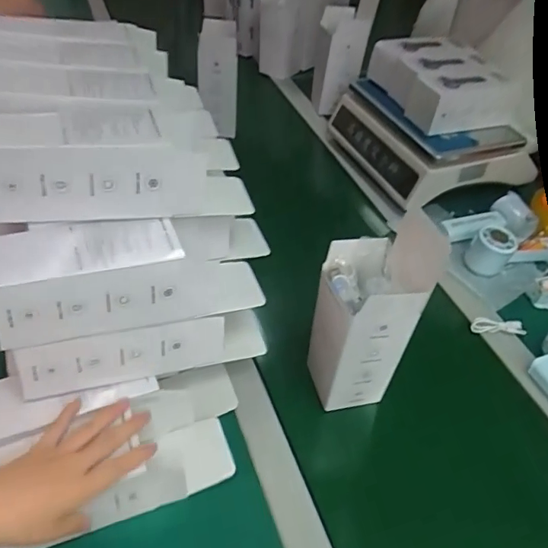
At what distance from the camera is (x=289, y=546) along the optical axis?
24.27 inches

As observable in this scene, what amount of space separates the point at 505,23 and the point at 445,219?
443 millimetres

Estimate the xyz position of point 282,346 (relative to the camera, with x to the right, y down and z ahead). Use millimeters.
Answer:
(15, 125, 875)

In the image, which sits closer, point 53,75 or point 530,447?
point 53,75

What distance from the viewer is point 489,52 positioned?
101.6 centimetres

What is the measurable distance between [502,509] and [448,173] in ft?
1.643

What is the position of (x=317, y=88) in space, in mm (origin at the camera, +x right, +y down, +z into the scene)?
(95, -410, 1125)

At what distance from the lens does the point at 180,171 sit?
1.557 ft

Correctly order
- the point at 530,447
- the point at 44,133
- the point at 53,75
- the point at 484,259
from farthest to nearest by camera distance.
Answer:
the point at 484,259 → the point at 530,447 → the point at 53,75 → the point at 44,133

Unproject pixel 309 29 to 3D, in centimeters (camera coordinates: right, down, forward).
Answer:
(9.1, -62.9, 130.7)

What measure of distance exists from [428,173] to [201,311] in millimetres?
493

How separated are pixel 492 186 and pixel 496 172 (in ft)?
0.094

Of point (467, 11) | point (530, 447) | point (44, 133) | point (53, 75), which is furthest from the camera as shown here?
point (467, 11)

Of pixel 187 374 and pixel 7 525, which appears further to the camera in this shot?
pixel 187 374

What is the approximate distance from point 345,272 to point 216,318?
0.142 meters

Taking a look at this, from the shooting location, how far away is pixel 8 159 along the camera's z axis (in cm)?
41.3

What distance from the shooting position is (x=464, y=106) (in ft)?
2.717

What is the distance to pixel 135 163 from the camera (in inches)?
17.88

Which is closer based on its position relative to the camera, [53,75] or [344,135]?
[53,75]

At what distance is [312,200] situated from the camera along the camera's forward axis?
4.275 ft

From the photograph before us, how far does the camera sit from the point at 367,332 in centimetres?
50.5

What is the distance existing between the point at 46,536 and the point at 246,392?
0.866ft

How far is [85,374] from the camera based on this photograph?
489 mm
